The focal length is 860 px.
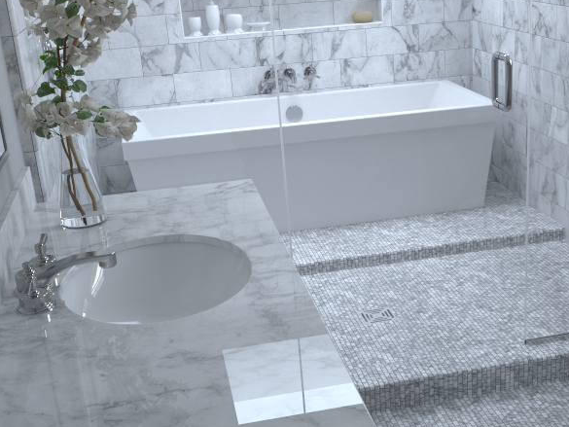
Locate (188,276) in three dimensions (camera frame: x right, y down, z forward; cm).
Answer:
(-23, 16, 213)

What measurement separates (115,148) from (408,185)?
2.29 m

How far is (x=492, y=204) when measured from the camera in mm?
6010

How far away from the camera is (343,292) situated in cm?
511

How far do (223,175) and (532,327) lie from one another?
2.22 m

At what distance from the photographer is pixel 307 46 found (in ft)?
21.4

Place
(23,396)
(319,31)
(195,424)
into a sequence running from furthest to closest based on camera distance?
1. (319,31)
2. (23,396)
3. (195,424)

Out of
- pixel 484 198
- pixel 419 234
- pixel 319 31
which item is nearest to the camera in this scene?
pixel 419 234

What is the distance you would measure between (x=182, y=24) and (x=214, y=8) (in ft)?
0.89

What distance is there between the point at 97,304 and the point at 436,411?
1351 millimetres

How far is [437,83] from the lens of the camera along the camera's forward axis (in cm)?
656

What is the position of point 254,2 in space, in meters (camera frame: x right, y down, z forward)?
(-0.22, -1.60, 6.67)

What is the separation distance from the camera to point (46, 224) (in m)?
2.34

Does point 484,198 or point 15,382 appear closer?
point 15,382

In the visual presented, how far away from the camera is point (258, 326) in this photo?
1.62 metres

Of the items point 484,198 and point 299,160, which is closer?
point 299,160

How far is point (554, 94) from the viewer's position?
5.83m

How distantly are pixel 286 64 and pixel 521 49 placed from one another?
1.72 m

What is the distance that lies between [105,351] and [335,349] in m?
0.42

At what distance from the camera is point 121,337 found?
1.63 metres

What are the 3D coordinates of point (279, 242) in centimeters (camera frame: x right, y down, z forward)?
(-1, 7, 206)

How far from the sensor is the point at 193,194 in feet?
8.22

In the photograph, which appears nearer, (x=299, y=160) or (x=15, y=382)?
(x=15, y=382)
